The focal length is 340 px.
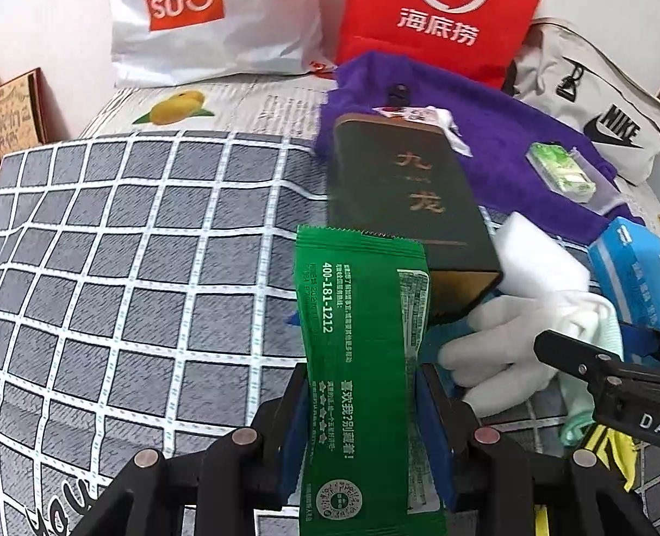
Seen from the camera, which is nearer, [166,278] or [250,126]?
[166,278]

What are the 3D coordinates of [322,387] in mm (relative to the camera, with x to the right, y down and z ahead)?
(-3, 40, 108)

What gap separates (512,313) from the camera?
6.77 inches

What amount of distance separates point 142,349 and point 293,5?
1.110ft

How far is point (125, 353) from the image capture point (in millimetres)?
159

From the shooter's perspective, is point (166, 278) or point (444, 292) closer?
point (444, 292)

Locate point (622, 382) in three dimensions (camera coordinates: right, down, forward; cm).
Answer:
(12.3, 4.7, 9.5)

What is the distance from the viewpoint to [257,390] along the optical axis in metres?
0.159

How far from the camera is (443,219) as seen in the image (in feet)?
0.515

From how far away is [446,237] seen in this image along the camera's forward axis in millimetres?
151

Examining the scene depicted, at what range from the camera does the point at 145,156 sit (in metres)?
0.222

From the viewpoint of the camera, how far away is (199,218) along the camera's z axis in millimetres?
209

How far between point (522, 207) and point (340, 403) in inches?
9.19

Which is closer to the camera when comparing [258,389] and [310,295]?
[310,295]

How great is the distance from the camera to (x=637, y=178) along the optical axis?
379mm

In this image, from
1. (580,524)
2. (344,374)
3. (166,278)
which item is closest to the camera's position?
(580,524)

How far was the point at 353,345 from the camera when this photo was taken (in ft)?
0.373

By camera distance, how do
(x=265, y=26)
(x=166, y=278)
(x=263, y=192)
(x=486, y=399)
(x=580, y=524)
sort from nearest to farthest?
(x=580, y=524) → (x=486, y=399) → (x=166, y=278) → (x=263, y=192) → (x=265, y=26)

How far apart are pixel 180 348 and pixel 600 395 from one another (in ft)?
0.686

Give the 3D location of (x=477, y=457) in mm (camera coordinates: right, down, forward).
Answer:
(36, 47, 67)

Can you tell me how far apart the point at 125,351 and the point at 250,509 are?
0.459 feet

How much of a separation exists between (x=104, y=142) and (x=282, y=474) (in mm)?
281

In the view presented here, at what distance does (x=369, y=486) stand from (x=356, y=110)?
0.734 ft
